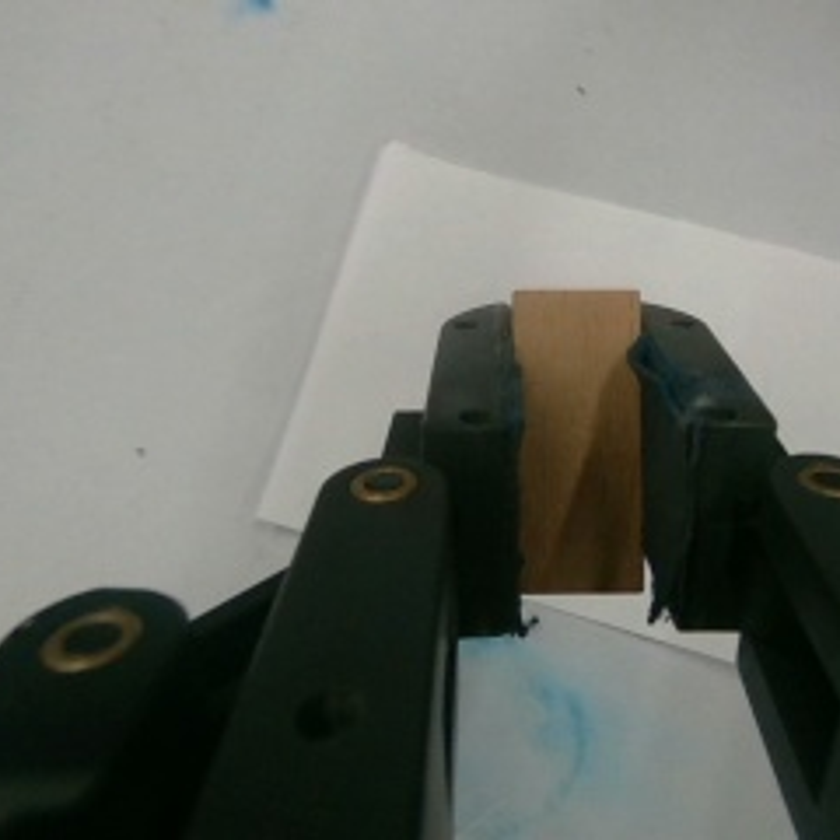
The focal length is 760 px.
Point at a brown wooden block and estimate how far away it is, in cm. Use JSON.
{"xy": [579, 435], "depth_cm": 9.9}
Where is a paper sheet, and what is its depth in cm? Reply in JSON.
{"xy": [488, 264], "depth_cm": 19.8}
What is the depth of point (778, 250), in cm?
19.3
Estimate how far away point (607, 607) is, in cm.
18.0
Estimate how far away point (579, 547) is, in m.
0.10
